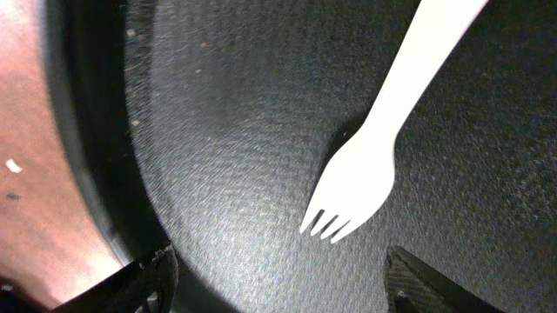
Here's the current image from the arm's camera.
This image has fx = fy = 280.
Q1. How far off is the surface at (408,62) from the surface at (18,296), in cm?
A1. Around 26.6 cm

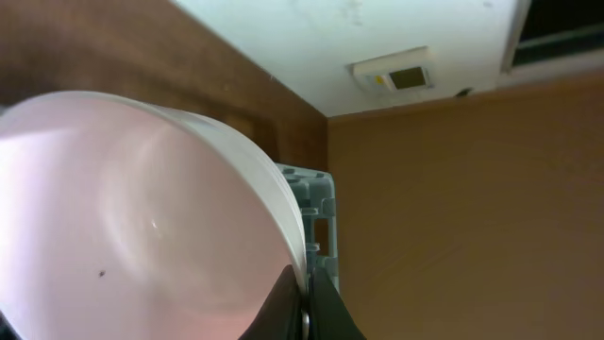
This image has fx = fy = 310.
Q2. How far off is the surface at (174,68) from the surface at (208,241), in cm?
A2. Around 28.6 cm

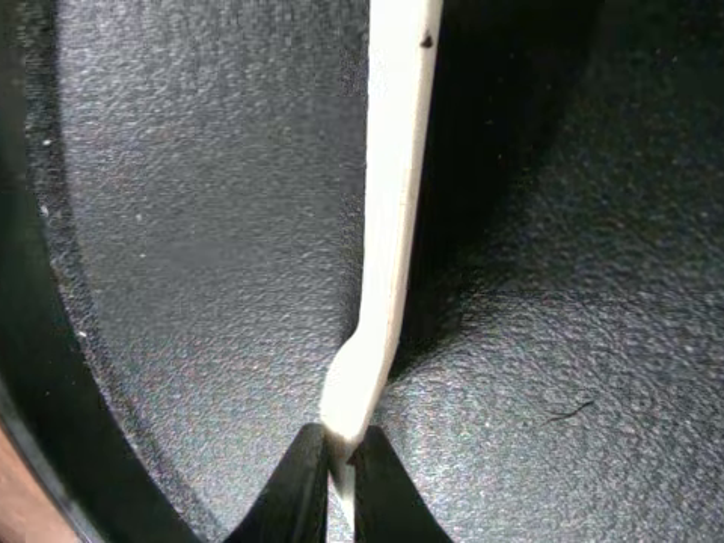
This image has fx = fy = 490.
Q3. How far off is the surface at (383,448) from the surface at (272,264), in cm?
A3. Around 3.9 cm

